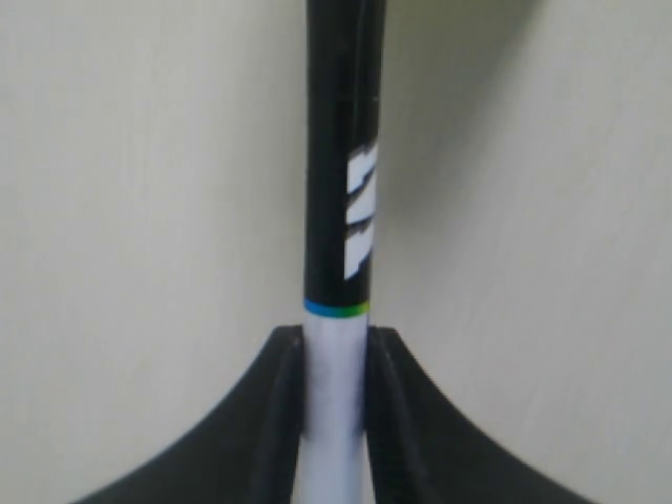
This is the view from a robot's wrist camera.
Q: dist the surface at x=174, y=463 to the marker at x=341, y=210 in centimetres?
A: About 4.7 cm
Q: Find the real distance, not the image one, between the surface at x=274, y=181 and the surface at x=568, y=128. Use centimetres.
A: About 8.3 cm
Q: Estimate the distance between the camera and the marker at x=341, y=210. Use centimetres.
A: About 9.2 cm
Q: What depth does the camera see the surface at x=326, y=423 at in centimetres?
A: About 10.5 cm
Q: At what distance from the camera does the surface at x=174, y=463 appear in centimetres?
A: About 6.6 cm
